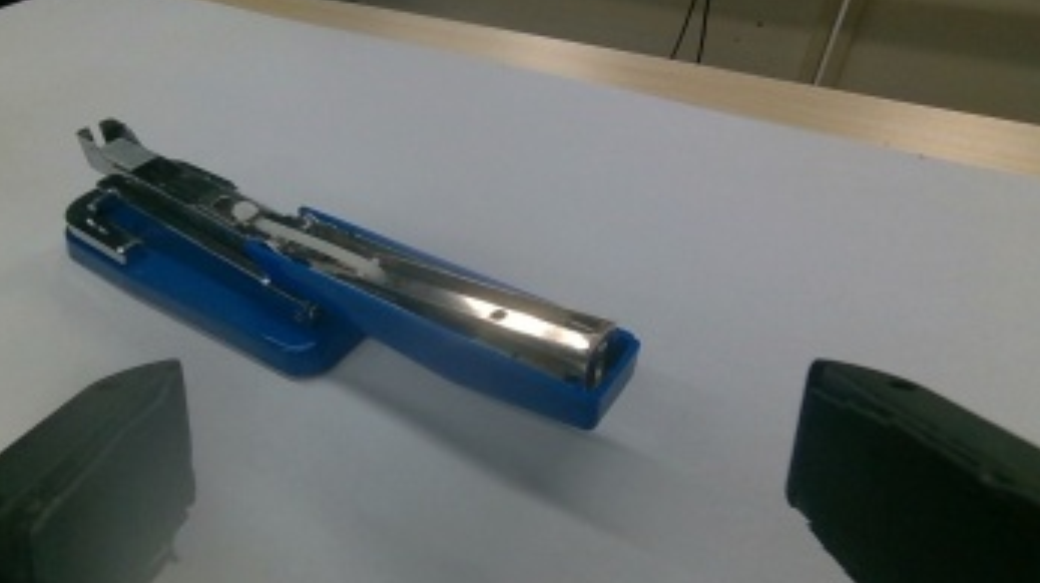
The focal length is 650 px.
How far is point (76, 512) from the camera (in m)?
0.063
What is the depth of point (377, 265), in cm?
18.0
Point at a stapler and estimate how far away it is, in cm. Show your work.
Location: (335, 277)
Edges: (304, 376), (365, 228)
Apparent size = sqrt((365 - 304)**2 + (376 - 228)**2) = 160 px
Real size ~ 4.7 cm
Distance from the camera = focal length * real size / apparent size = 650 * 4.7 / 160 = 19.1 cm
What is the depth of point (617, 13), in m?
1.307
